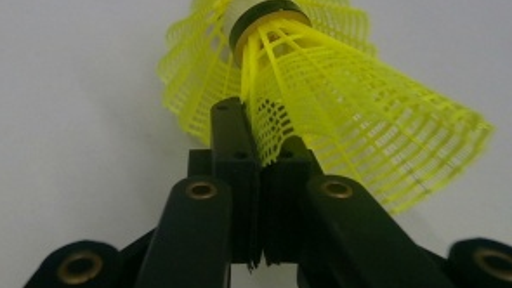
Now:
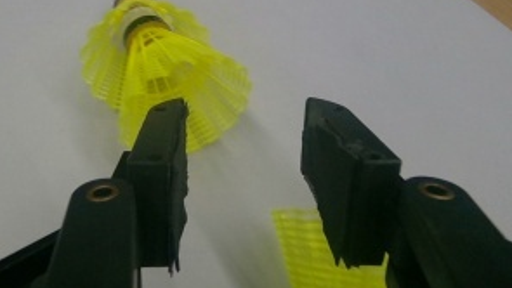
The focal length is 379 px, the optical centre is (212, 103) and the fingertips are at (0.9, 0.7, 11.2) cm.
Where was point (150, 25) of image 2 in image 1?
[280, 16]
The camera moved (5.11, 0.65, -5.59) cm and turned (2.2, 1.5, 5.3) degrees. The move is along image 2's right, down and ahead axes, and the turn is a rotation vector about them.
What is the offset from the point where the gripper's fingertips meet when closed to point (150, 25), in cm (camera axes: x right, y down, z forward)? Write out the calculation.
Same point in image 1: (280, 16)
Lens distortion: small
Without the rotation = (280, 16) rotated by (-2.2, -1.5, -5.3) degrees = (262, 26)
Parallax in x = 262 − 150 = 112 px
Pixels from centre = 262 − 212 = 50 px
Depth = (focal length × move right − pixels from centre × move ahead) / parallax = (379 × 5.11 − 50 × (-5.59)) / 112 = (1936.69 − (-279.5)) / 112 = 2216.19 / 112 = 19.8 cm
Right of the camera = (x − centre x) × depth / focal length = (150 − 212) × 19.8 / 379 = -3.2 cm
Down from the camera = (y − centre y) × depth / focal length = (25 − 103) × 19.8 / 379 = -4.1 cm
Offset = (right, down, depth) − fingertips = (-3.2, -4.1, 19.8) − (0.9, 0.7, 11.2) = (-4.1, -4.8, 8.6) cm
Between the fingers? no
